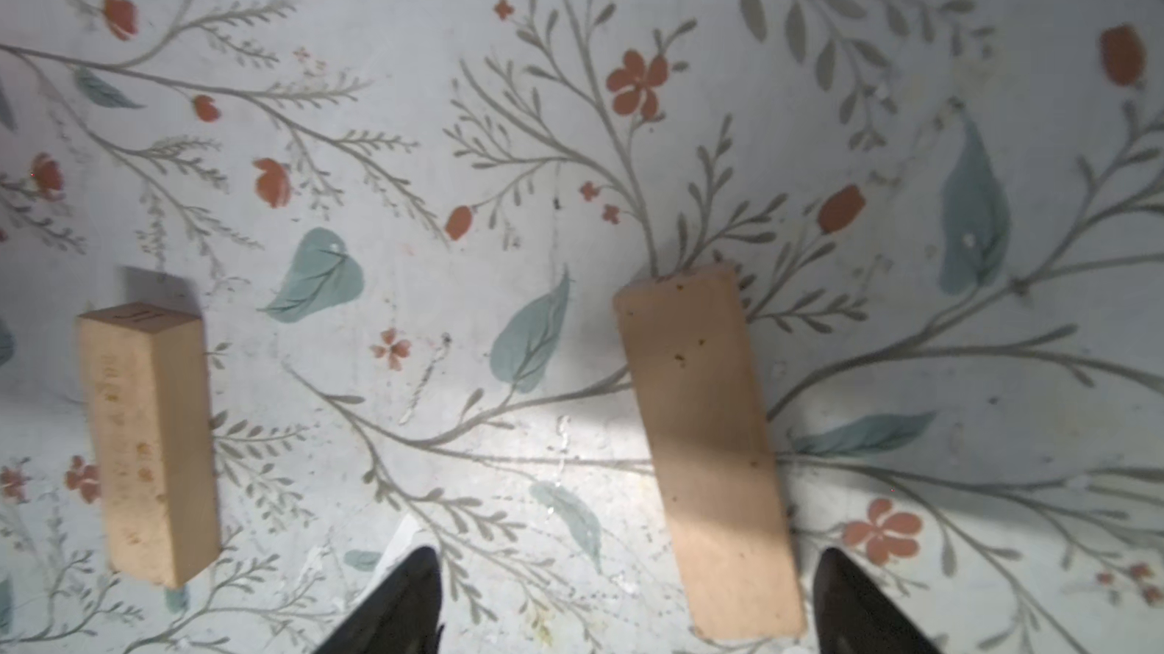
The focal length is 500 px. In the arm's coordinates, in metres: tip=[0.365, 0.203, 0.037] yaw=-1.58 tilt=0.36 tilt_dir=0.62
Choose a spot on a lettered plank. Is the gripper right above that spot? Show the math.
Lettered plank: at (151, 444)
Spot straight below the gripper: (648, 491)
Offset right in the image ≈ -0.135 m
Offset up in the image ≈ 0.005 m
Image right, in the arm's axes = (cos(yaw), sin(yaw)) = (cos(-1.58), sin(-1.58)) = (-0.009, -1.000)
Image up, in the arm's axes = (-sin(yaw), cos(yaw)) = (1.000, -0.009)
Move = offset right × image right + offset up × image up = -0.135 × (-0.009, -1.000) + 0.005 × (1.000, -0.009) = (0.006, 0.135) m
Goal = tip + move = (0.365, 0.203) + (0.006, 0.135) = (0.371, 0.338) m
Length of the move = √(0.006² + 0.135²) = 0.135 m
Lined up (within 0.02 m)? 0.135 ≥ 0.02, so no
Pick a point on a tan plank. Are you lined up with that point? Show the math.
Tan plank: at (704, 444)
Spot straight below the gripper: (648, 491)
Offset right in the image ≈ 0.014 m
Offset up in the image ≈ 0.020 m
Image right, in the arm's axes = (cos(yaw), sin(yaw)) = (cos(-1.58), sin(-1.58)) = (-0.009, -1.000)
Image up, in the arm's axes = (-sin(yaw), cos(yaw)) = (1.000, -0.009)
Move = offset right × image right + offset up × image up = 0.014 × (-0.009, -1.000) + 0.020 × (1.000, -0.009) = (0.020, -0.014) m
Goal = tip + move = (0.365, 0.203) + (0.020, -0.014) = (0.385, 0.189) m
Length of the move = √(0.020² + (-0.014)²) = 0.024 m
Lined up (within 0.02 m)? 0.024 ≥ 0.02, so no
